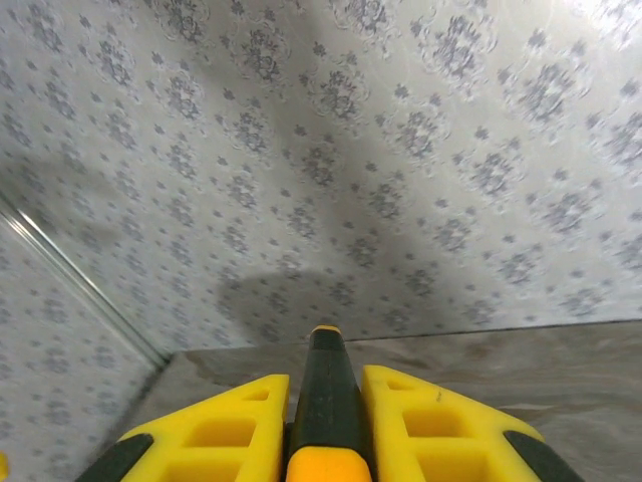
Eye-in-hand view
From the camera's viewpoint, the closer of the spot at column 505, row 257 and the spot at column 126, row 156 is the spot at column 505, row 257.
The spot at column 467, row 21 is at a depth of three hundred twenty-two millimetres.
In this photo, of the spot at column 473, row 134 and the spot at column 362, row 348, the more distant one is the spot at column 362, row 348.
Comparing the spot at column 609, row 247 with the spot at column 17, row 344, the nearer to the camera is the spot at column 609, row 247.
